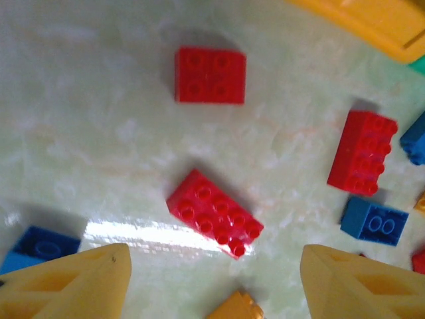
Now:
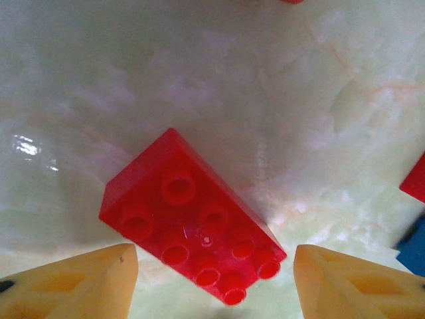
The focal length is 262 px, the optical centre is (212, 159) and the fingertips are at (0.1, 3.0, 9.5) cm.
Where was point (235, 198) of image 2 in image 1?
[231, 198]
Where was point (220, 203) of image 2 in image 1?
[223, 199]
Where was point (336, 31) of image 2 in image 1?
[264, 111]
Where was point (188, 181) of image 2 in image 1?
[207, 190]
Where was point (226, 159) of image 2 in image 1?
[224, 180]
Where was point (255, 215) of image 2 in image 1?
[244, 207]
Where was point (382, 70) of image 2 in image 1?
[293, 124]
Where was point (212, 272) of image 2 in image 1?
[225, 237]
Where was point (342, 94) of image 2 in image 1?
[276, 138]
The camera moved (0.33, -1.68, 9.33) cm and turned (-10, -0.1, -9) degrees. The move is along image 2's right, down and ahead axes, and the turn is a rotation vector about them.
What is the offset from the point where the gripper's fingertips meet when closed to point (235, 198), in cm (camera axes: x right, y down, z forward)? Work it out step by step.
Match in image 1: (231, 198)
Lens distortion: small
Without the rotation = (231, 198) rotated by (10, 0.1, 9) degrees = (229, 155)
Disparity in y = 155 − 198 = -43 px
Pixels from centre = 155 − 159 = -4 px
Depth = (focal length × move down − pixels from centre × move ahead) / disparity = (262 × (-1.68) − (-4) × 9.33) / (-43) = (-440.16 − (-37.32)) / (-43) = -402.84 / (-43) = 9.4 cm
Right of the camera = (x − centre x) × depth / focal length = (235 − 212) × 9.4 / 262 = 0.8 cm
Down from the camera = (y − centre y) × depth / focal length = (198 − 159) × 9.4 / 262 = 1.4 cm
Offset = (right, down, depth) − fingertips = (0.8, 1.4, 9.4) − (0.1, 3.0, 9.5) = (0.7, -1.6, -0.1) cm
Between the fingers? maybe
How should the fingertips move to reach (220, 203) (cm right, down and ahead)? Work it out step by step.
Match in image 1: (223, 199)
Lens distortion: small
Without the rotation = (223, 199) rotated by (10, 0.1, 9) degrees = (221, 154)
Disparity in y = 154 − 203 = -49 px
Pixels from centre = 154 − 159 = -5 px
Depth = (focal length × move down − pixels from centre × move ahead) / disparity = (262 × (-1.68) − (-5) × 9.33) / (-49) = (-440.16 − (-46.65)) / (-49) = -393.51 / (-49) = 8.0 cm
Right of the camera = (x − centre x) × depth / focal length = (220 − 212) × 8.0 / 262 = 0.2 cm
Down from the camera = (y − centre y) × depth / focal length = (203 − 159) × 8.0 / 262 = 1.3 cm
Offset = (right, down, depth) − fingertips = (0.2, 1.3, 8.0) − (0.1, 3.0, 9.5) = (0.1, -1.7, -1.5) cm
Between the fingers? no
